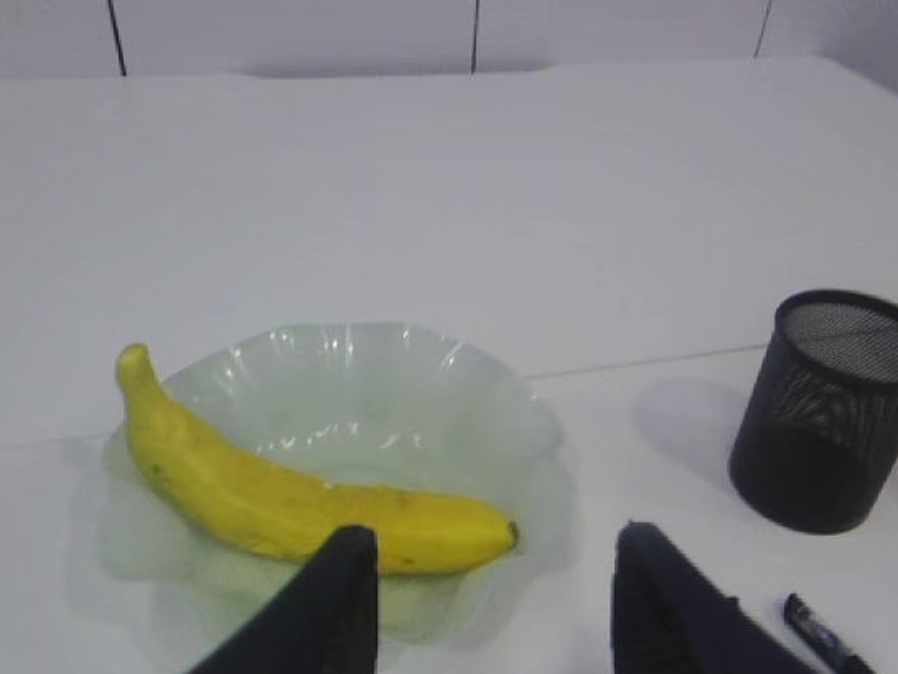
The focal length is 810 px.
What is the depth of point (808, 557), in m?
0.425
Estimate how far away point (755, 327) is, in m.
0.591
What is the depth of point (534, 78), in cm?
98.9
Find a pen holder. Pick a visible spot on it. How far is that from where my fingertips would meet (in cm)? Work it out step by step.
Where the fingertips would meet: pixel (498, 581), depth ≈ 12.0 cm
Pen holder: pixel (836, 414), depth ≈ 39.5 cm
Forward = object depth - fingertip depth = 39.5 - 12.0 = 27.5 cm
Right of the fingertips ≈ 16.9 cm
Down from the fingertips ≈ -0.9 cm
Total distance = √(forward² + right² + down²) = √(27.5² + 16.9² + (-0.9)²) = 32.3 cm
